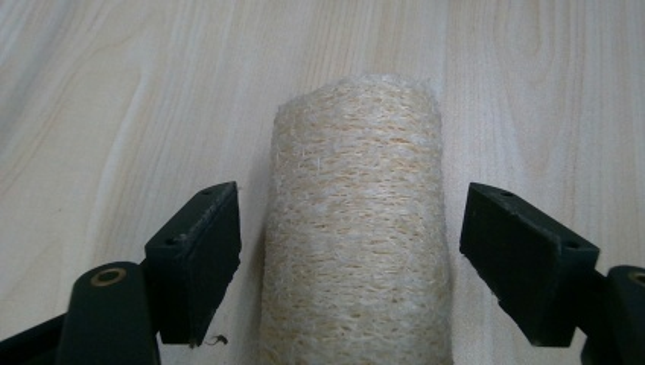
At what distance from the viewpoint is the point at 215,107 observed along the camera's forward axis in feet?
0.434

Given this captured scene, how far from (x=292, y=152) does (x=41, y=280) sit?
0.343ft

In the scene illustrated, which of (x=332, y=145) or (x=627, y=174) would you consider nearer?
(x=332, y=145)

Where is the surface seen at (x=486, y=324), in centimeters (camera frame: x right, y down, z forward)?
(5.3, 4.6, 10.7)

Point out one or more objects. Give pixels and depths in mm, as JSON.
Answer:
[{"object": "loofah roll", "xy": [355, 228], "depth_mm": 69}]

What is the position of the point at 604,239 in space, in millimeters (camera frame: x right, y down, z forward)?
(99, 20, 114)

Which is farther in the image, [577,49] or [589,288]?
[577,49]

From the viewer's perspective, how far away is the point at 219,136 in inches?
5.06

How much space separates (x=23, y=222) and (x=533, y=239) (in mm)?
161

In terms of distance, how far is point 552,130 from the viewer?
12.6 centimetres

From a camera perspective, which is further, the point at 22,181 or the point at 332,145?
the point at 22,181

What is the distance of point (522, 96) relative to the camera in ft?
0.428

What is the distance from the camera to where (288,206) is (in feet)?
0.254

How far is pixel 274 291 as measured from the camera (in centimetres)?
7.6

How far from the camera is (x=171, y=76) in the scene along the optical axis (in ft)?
0.447

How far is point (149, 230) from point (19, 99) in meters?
0.082

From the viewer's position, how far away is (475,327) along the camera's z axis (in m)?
0.107

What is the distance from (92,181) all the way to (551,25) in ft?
0.646
